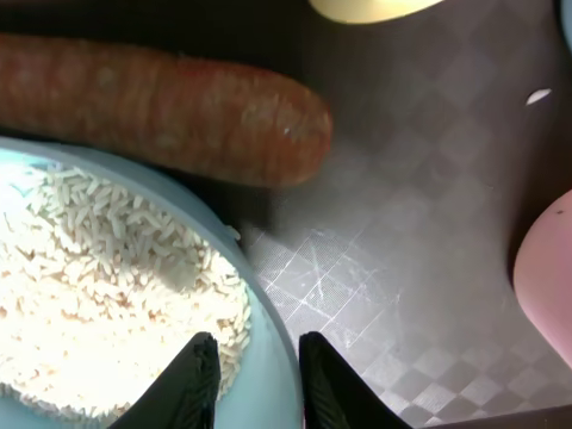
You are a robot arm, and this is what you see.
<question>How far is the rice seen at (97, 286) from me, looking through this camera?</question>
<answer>110 millimeters</answer>
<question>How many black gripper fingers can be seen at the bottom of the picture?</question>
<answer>Two</answer>
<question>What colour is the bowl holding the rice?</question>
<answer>Light blue</answer>
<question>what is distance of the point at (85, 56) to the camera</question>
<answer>80 millimeters</answer>
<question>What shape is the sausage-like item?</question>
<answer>It is a long cylinder with a rounded end.</answer>
